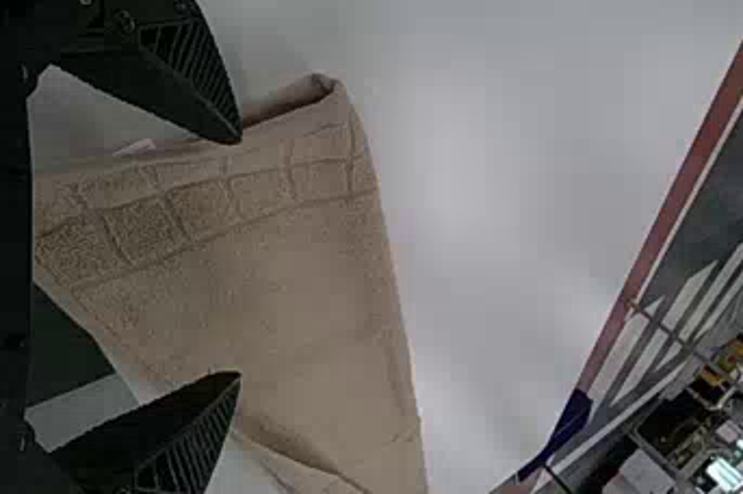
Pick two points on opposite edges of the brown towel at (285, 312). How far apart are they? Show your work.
Physical size ≈ 18.7 cm
Endpoints: (104, 346), (395, 292)
Size in pixels = sqrt((395 - 104)^2 + (346 - 292)^2) = 296 px
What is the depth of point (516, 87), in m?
0.319
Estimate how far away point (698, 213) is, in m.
3.384
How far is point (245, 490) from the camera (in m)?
0.420
